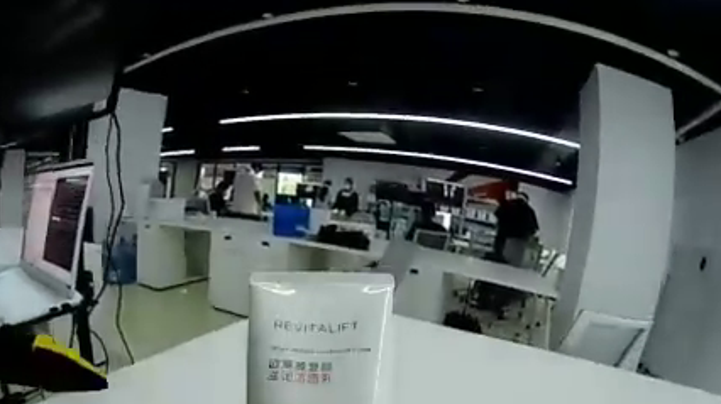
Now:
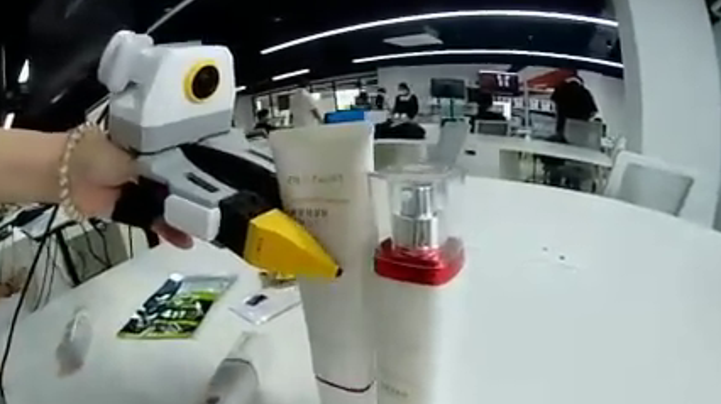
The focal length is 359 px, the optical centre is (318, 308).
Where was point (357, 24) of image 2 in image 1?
[320, 112]
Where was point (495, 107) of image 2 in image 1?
[436, 217]
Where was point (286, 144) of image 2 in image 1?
moved
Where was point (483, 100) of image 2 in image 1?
[426, 209]
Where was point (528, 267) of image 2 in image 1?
out of view
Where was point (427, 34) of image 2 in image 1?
[382, 133]
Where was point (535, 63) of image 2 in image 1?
[481, 173]
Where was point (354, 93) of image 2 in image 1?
[297, 179]
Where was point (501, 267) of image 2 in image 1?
out of view
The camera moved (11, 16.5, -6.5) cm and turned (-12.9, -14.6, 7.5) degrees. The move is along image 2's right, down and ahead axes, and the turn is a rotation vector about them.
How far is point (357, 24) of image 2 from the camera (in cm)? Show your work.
Same point in image 1: (320, 112)
Lens distortion: too large to triangulate
Depth ≈ 400.2 cm
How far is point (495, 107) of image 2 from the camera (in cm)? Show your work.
Same point in image 1: (436, 217)
Lens distortion: too large to triangulate
Depth ≈ 400.6 cm
